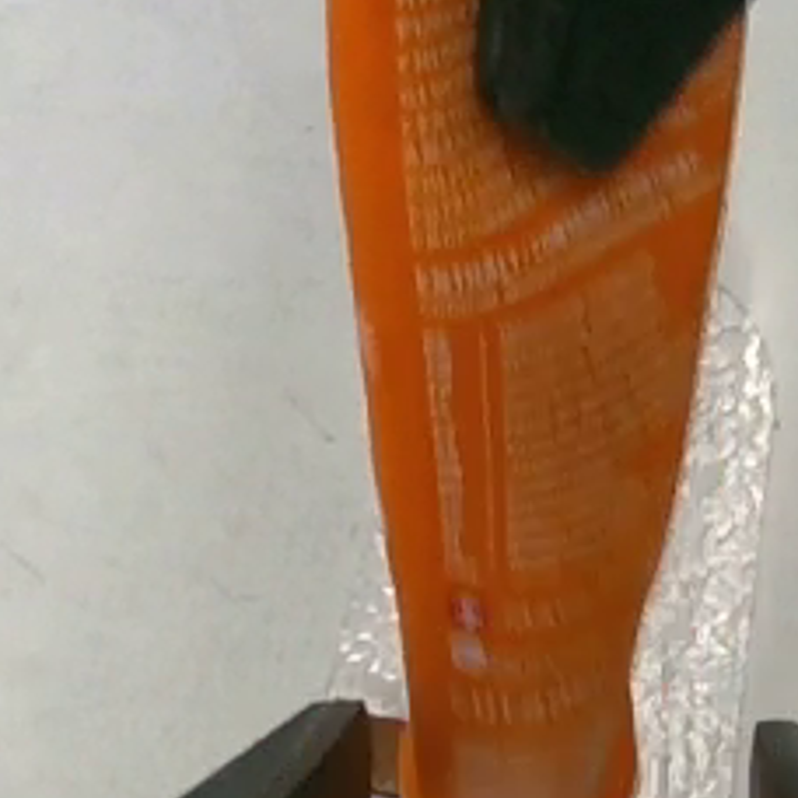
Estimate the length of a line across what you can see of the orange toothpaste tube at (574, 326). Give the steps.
Real size: about 2.8 cm
Edges: (363, 338), (705, 320)
Size in pixels = sqrt((705 - 363)^2 + (338 - 320)^2) = 342 px
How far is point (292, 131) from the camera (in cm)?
47.9
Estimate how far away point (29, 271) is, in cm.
46.4
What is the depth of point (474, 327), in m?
0.098
